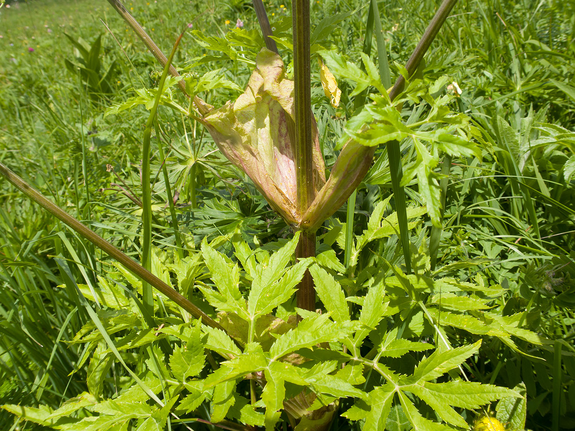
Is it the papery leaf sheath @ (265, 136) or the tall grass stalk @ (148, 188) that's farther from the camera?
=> papery leaf sheath
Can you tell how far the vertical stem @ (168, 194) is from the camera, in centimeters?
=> 40.5
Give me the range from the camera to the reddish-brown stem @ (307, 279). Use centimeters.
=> 38.6
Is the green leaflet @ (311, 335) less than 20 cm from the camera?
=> no
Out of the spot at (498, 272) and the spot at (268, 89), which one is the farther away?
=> spot at (498, 272)
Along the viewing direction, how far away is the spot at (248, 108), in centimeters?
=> 38.5
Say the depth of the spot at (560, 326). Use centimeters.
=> 42.4
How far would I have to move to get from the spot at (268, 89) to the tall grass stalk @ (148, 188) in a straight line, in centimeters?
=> 12.8
